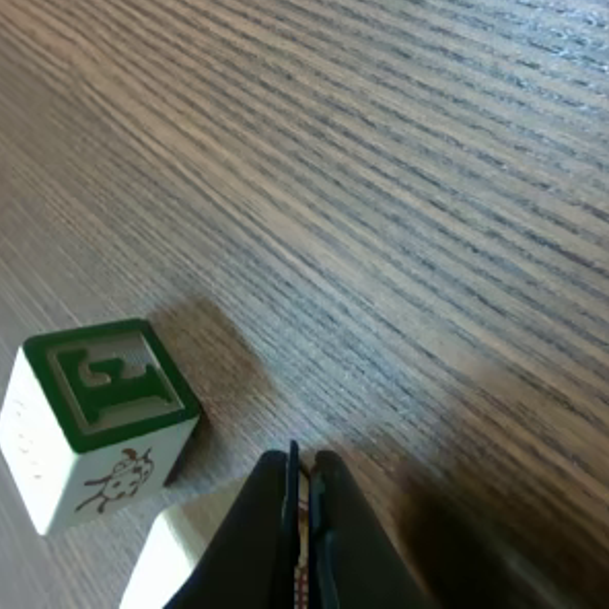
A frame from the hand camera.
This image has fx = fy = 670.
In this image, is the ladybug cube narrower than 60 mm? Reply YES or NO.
YES.
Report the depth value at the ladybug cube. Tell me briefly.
Depth: 131 mm.
